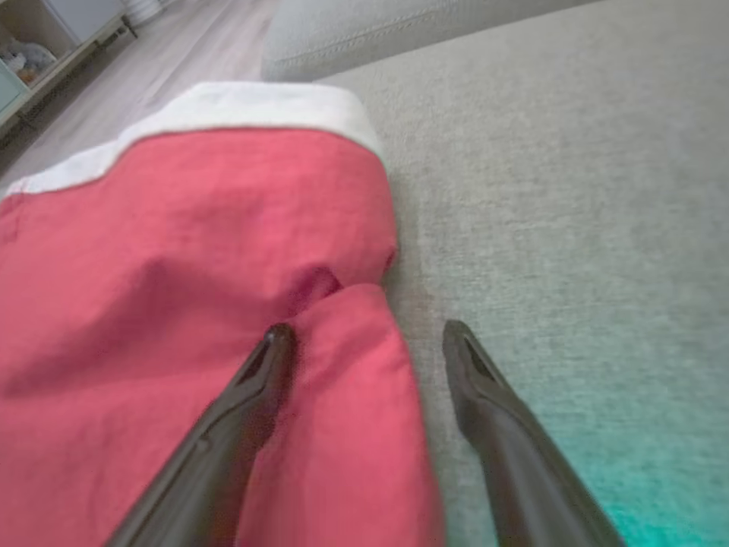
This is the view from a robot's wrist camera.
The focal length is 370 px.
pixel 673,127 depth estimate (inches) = 4.8
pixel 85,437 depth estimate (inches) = 3.4
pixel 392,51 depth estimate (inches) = 15.5
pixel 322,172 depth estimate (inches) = 4.3
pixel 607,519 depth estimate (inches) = 2.1
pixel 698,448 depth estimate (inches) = 2.7
